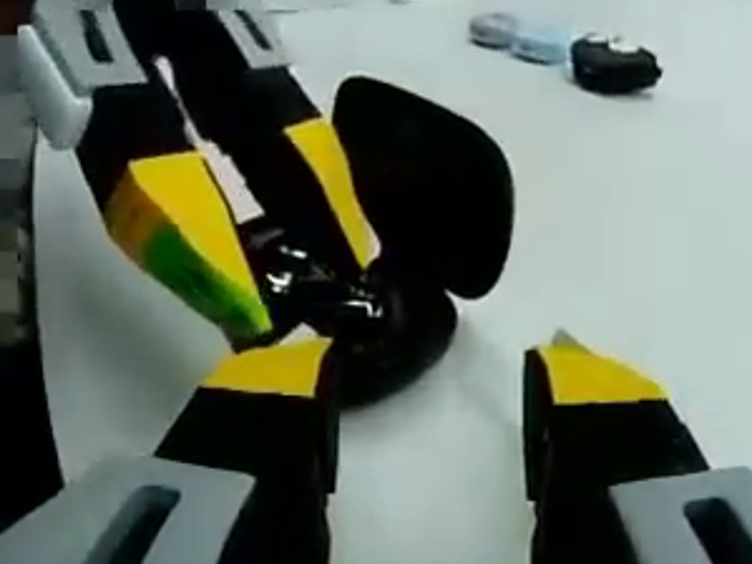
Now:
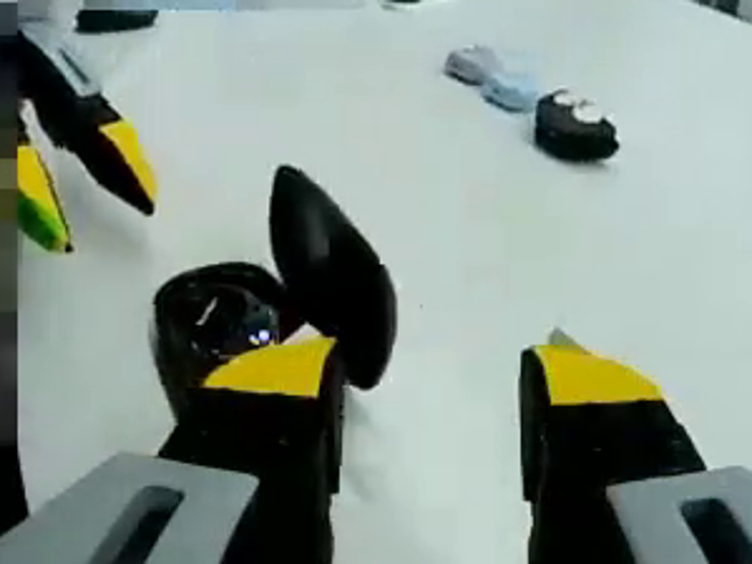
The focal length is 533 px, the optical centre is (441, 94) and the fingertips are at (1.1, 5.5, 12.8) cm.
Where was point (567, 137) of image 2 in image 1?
[606, 71]
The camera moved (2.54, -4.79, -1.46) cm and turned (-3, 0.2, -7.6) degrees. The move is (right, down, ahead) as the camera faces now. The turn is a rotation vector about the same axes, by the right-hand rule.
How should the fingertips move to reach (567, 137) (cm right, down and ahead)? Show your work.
In image 1: (606, 71)
Lens distortion: small
With the camera's turn undone = (606, 71) rotated by (3, -0.2, 7.6) degrees = (608, 65)
Disparity in y = 65 - 137 = -72 px
Pixels from centre = 65 - 94 = -29 px
Depth = (focal length * move down - pixels from centre * move ahead) / disparity = (533 * (-4.79) - (-29) * (-1.46)) / (-72) = (-2553.07 - 42.34) / (-72) = -2595.41 / (-72) = 36.0 cm
Right of the camera = (x - centre x) * depth / focal length = (567 - 441) * 36.0 / 533 = 8.5 cm
Down from the camera = (y - centre y) * depth / focal length = (137 - 94) * 36.0 / 533 = 2.9 cm
Offset = (right, down, depth) - fingertips = (8.5, 2.9, 36.0) - (1.1, 5.5, 12.8) = (7.4, -2.6, 23.2) cm
Between the fingers? no
